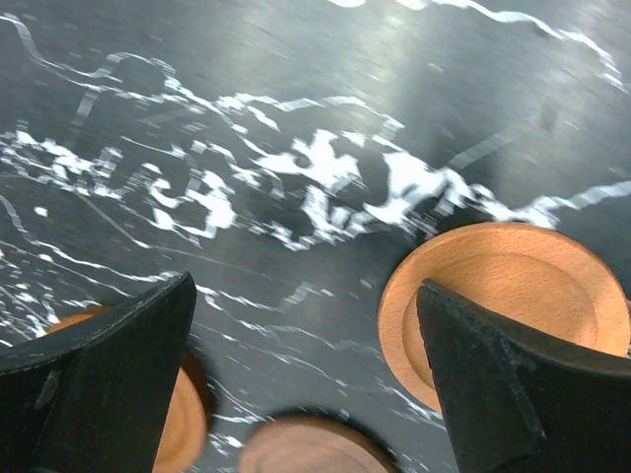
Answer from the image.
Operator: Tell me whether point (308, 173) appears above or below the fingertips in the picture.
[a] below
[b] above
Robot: b
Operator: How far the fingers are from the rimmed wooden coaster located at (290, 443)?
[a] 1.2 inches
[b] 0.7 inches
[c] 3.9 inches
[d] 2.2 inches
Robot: c
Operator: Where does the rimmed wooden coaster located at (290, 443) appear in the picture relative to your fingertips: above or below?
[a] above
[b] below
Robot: b
